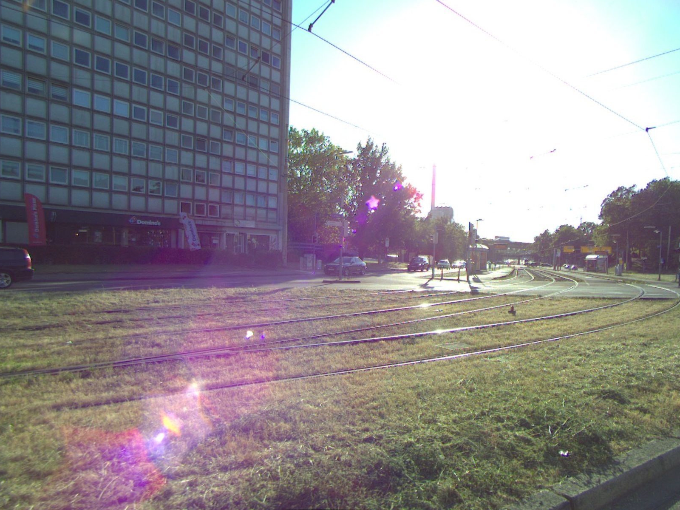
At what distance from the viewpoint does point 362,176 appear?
54775 mm

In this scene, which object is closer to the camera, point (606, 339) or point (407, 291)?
point (606, 339)

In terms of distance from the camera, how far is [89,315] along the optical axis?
803cm

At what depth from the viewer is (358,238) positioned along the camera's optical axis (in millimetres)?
56369

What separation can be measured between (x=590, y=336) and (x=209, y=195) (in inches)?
1461

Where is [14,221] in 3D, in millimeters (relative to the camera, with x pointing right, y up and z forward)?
(-23089, 2264, 28850)

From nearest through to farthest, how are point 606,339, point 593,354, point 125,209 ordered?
point 593,354 → point 606,339 → point 125,209

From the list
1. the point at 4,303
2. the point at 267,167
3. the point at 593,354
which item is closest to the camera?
the point at 593,354

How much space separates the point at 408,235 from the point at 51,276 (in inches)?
1800

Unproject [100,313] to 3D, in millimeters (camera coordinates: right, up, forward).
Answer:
(-4892, -1155, 8354)

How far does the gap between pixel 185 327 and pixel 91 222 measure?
30813 millimetres

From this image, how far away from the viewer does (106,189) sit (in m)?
32.9

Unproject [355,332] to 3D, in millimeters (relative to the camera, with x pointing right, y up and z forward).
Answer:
(287, -1359, 7680)

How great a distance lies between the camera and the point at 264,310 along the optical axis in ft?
32.2

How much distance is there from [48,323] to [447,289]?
13991mm

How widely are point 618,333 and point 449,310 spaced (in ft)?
11.8

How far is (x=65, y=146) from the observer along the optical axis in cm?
3071

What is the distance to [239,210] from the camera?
4255 centimetres

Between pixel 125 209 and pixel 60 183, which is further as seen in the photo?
pixel 125 209

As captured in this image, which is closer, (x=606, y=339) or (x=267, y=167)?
(x=606, y=339)

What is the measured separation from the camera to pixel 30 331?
657 centimetres

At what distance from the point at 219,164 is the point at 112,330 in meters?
36.0

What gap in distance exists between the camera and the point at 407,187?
58.6 m
